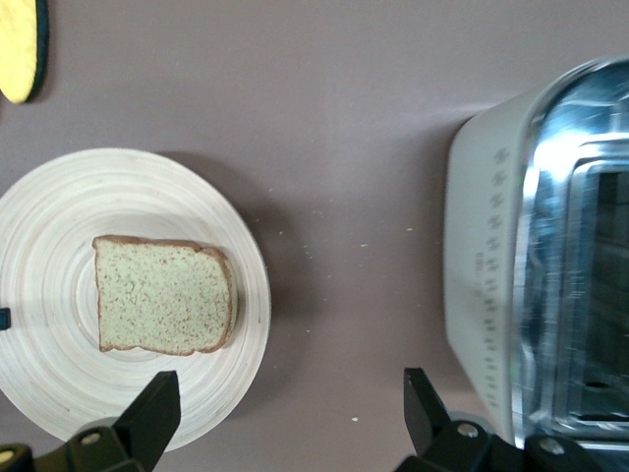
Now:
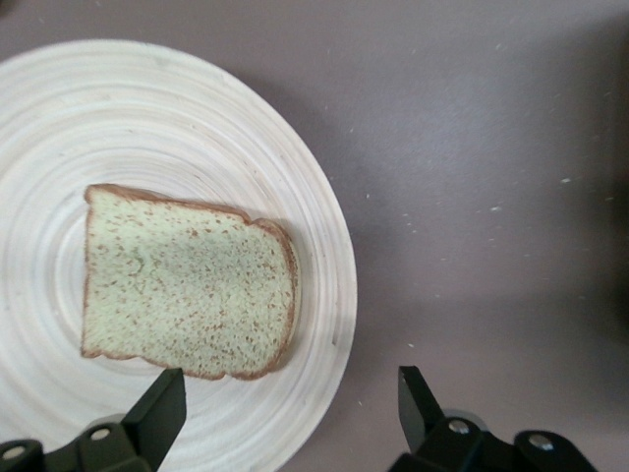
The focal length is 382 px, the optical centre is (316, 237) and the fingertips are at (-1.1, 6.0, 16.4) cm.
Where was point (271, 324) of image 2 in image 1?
[219, 314]
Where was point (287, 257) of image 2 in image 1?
[223, 270]
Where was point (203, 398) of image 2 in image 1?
[184, 371]
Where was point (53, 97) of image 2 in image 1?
[67, 185]
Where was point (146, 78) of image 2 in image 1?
[124, 167]
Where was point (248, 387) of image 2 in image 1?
[210, 358]
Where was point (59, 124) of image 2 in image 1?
[72, 200]
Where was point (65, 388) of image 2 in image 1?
[90, 375]
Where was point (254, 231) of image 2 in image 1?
[200, 256]
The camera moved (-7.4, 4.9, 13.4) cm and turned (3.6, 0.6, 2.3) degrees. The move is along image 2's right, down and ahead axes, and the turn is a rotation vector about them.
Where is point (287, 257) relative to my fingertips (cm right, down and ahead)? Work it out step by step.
Match in image 1: (223, 270)
Lens distortion: small
Corrected for the turn = (223, 270) rotated by (-3.6, -0.6, -2.3) degrees = (220, 298)
Parallax in x = 220 − 287 = -67 px
Pixels from centre = 220 − 316 = -96 px
Depth = (focal length × move right − pixels from centre × move ahead) ÷ parallax = (382 × (-7.4) − (-96) × 13.4) ÷ (-67) = (-2826.8 − (-1286.4)) ÷ (-67) = -1540.4 ÷ (-67) = 23.0 cm
Right of the camera = (x − centre x) × depth ÷ focal length = (287 − 316) × 23.0 ÷ 382 = -1.7 cm
Down from the camera = (y − centre y) × depth ÷ focal length = (257 − 237) × 23.0 ÷ 382 = 1.2 cm
From the fingertips = (right, down, depth) − fingertips = (-1.7, 1.2, 23.0) − (-1.1, 6.0, 16.4) = (-0.6, -4.8, 6.6) cm
Between the fingers? no
